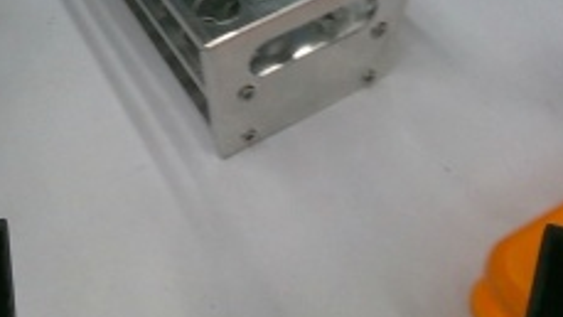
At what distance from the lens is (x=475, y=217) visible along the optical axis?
0.810 ft

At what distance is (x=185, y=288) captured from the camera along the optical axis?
0.23m

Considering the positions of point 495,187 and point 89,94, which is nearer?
point 495,187

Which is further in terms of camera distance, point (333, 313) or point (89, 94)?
point (89, 94)

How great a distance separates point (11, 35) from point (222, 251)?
0.658ft

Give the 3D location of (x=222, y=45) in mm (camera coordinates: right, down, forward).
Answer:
(-23, -43, 208)

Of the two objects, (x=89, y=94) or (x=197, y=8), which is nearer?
(x=197, y=8)

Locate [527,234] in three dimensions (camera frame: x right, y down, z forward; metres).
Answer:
(0.082, 0.026, 0.189)

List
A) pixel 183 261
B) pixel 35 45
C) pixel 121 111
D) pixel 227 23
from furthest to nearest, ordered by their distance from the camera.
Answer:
1. pixel 35 45
2. pixel 121 111
3. pixel 183 261
4. pixel 227 23

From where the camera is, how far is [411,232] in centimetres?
24.3

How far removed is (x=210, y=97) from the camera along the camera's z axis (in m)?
0.23

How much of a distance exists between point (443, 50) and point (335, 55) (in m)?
0.08

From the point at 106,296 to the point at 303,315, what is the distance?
0.282 feet

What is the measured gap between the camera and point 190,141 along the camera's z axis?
27.1cm

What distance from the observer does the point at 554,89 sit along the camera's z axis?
287 millimetres

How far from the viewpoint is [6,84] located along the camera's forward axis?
29.4 cm

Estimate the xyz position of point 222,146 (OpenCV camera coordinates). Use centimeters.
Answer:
(-2.9, -0.6, 25.7)

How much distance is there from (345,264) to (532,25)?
17.6 centimetres

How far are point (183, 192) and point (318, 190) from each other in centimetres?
6.4

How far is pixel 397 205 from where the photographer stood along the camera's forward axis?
0.25 meters

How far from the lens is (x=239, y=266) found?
233mm

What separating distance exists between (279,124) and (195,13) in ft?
0.25

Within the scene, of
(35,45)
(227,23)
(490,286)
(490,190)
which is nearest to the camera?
(490,286)
